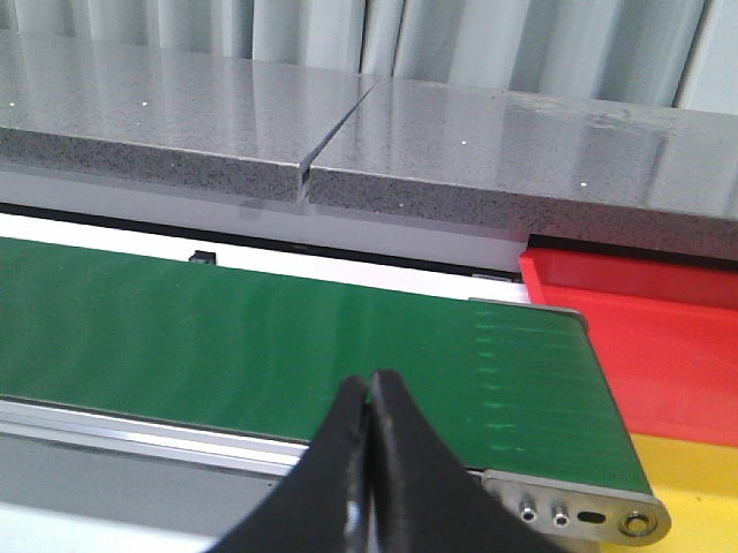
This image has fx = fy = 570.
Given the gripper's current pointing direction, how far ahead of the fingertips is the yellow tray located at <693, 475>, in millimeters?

174

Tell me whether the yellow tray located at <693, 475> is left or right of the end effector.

right

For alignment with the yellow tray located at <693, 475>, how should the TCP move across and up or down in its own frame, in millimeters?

188 to the right / 163 down

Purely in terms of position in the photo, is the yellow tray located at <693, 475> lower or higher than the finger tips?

lower

